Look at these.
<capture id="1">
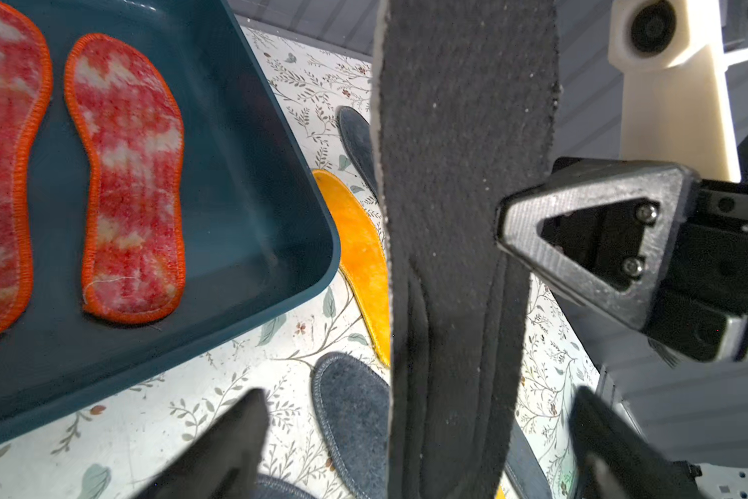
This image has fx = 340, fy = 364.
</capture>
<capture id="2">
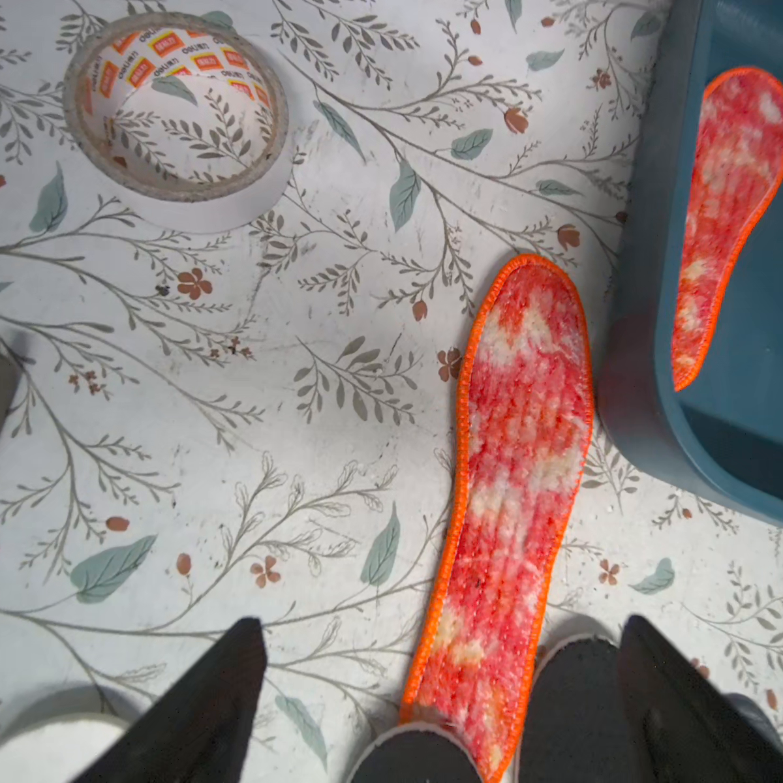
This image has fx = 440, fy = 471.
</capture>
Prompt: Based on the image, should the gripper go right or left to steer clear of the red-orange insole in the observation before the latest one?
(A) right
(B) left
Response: A

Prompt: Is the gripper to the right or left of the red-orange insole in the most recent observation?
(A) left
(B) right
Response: A

